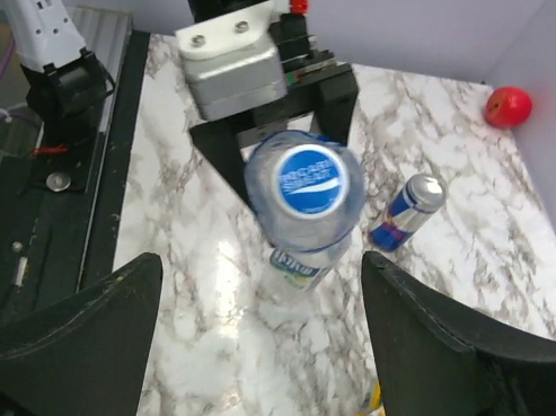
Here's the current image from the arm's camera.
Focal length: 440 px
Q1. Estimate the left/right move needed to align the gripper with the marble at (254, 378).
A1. Maybe 0.021 meters left.

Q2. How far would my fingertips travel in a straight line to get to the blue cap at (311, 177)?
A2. The blue cap at (311, 177) is 0.043 meters away.

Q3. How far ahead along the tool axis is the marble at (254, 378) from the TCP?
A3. 0.098 meters.

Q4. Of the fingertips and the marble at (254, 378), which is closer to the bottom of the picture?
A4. The marble at (254, 378) is nearer the bottom of the picture than the fingertips.

